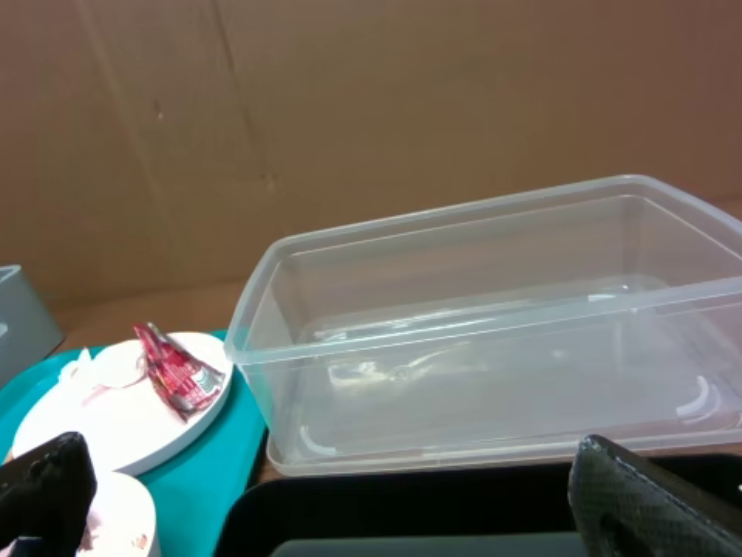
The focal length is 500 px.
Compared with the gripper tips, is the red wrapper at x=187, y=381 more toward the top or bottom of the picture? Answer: The red wrapper at x=187, y=381 is nearer the top of the picture than the gripper tips.
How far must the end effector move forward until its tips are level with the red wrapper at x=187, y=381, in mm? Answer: Around 288 millimeters forward.
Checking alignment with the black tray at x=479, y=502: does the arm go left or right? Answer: Right, as far as I can tell.
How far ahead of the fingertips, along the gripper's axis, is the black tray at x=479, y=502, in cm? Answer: Around 11.7 centimeters forward.
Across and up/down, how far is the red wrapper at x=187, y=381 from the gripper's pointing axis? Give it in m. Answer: It's 0.126 meters left and 0.194 meters down.
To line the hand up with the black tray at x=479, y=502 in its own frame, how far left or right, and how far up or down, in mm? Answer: Go 78 millimeters right and 144 millimeters down.
